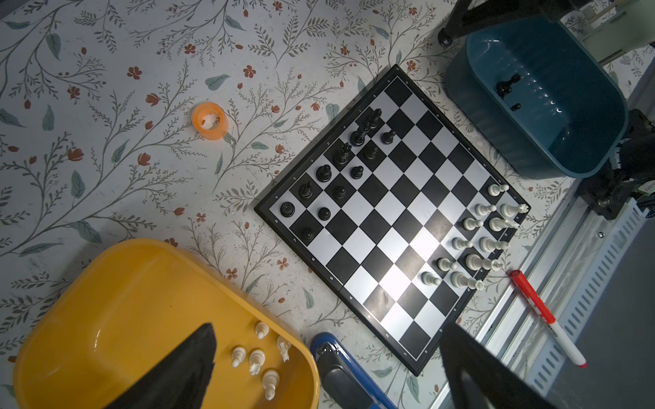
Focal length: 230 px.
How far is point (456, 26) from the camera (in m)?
0.219
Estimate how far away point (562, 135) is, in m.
0.379
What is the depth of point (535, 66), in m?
0.371
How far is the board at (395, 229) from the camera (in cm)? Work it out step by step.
Physical size ≈ 27.9 cm
Edges: (333, 290), (477, 151)
Size in pixels = sqrt((477 - 333)^2 + (290 - 151)^2) = 200 px
Depth = focal length * physical size / size in pixels = 230 * 27.9 / 200 = 32.1 cm
